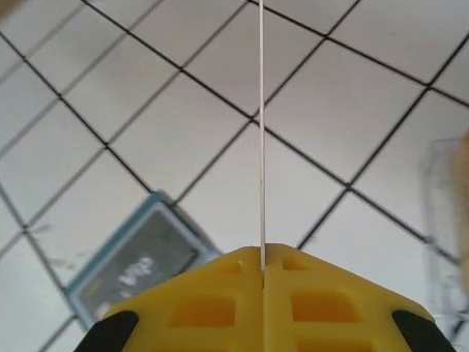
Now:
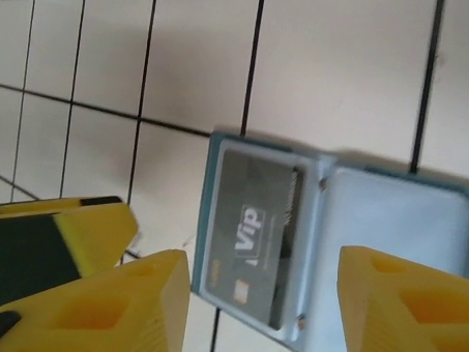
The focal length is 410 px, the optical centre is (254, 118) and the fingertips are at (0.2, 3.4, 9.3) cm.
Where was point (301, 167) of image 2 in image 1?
[199, 251]
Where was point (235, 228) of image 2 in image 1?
[127, 265]
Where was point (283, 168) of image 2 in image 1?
[187, 245]
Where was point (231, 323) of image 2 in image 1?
[75, 331]
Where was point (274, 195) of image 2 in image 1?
[170, 259]
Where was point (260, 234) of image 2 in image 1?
[144, 279]
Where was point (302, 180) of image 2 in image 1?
[194, 260]
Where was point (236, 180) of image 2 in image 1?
[151, 233]
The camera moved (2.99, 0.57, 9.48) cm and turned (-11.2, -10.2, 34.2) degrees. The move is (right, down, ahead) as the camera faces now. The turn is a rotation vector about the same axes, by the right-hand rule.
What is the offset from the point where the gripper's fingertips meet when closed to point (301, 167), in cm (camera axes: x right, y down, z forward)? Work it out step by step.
In image 1: (199, 251)
Lens distortion: small
With the camera's turn undone = (199, 251) rotated by (11.2, 10.2, -34.2) degrees = (327, 158)
Shift in x = 327 - 301 = 26 px
Pixels from centre = 327 - 254 = 73 px
Depth = (focal length * move right - pixels from centre * move ahead) / shift = (410 * 2.99 - 73 * 9.48) / 26 = (1225.9 - 692.04) / 26 = 533.86 / 26 = 20.5 cm
Right of the camera = (x - centre x) * depth / focal length = (301 - 254) * 20.5 / 410 = 2.4 cm
Down from the camera = (y - centre y) * depth / focal length = (167 - 118) * 20.5 / 410 = 2.5 cm
Offset = (right, down, depth) - fingertips = (2.4, 2.5, 20.5) - (0.2, 3.4, 9.3) = (2.2, -0.9, 11.2) cm
If I closed now, would that point be between the fingertips? no
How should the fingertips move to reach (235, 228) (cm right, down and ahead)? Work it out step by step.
In image 1: (127, 265)
Lens distortion: small
With the camera's turn undone = (127, 265) rotated by (11.2, 10.2, -34.2) degrees = (278, 203)
Shift in x = 278 - 235 = 43 px
Pixels from centre = 278 - 254 = 24 px
Depth = (focal length * move right - pixels from centre * move ahead) / shift = (410 * 2.99 - 24 * 9.48) / 43 = (1225.9 - 227.52) / 43 = 998.38 / 43 = 23.2 cm
Right of the camera = (x - centre x) * depth / focal length = (235 - 254) * 23.2 / 410 = -1.1 cm
Down from the camera = (y - centre y) * depth / focal length = (228 - 118) * 23.2 / 410 = 6.2 cm
Offset = (right, down, depth) - fingertips = (-1.1, 6.2, 23.2) - (0.2, 3.4, 9.3) = (-1.3, 2.8, 13.9) cm
If I closed now, would that point be between the fingertips? no
